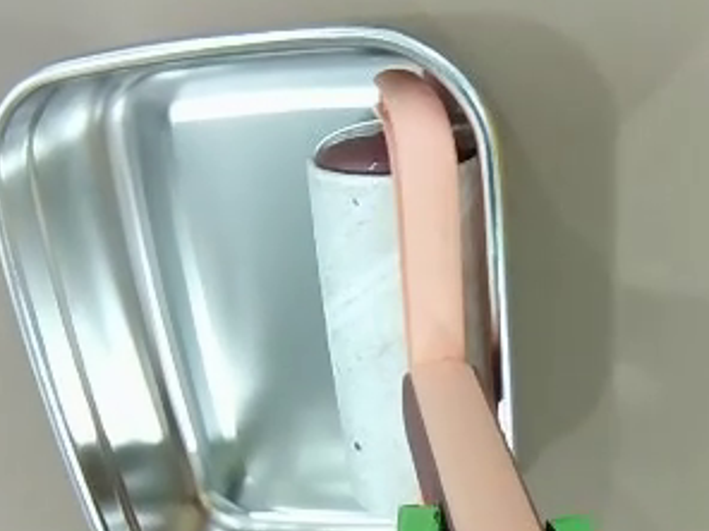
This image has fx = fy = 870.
Seen from the camera, the white roller @ [362, 290] lies at a depth of 20.9 cm.
In this photo, of the pan @ [111, 290] and the surface at [695, 34], the one closer to the camera is the surface at [695, 34].
From the viewpoint of this photo, the surface at [168, 53] is 18.8 cm away.
